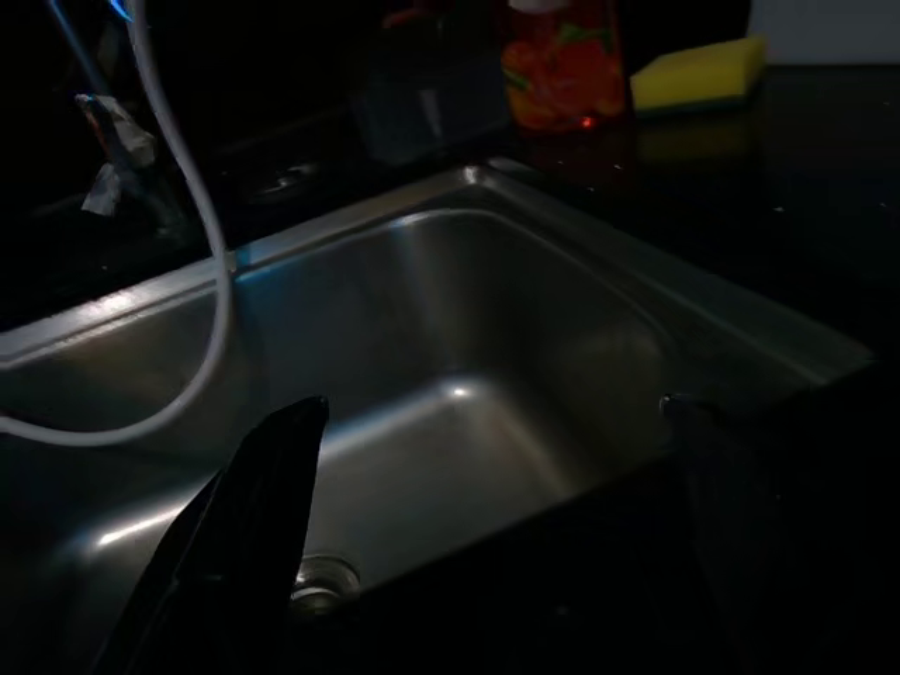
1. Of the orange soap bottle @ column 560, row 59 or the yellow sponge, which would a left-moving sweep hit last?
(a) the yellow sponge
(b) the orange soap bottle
(b) the orange soap bottle
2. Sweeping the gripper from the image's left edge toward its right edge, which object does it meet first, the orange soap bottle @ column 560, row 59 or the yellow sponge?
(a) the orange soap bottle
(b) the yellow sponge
(a) the orange soap bottle
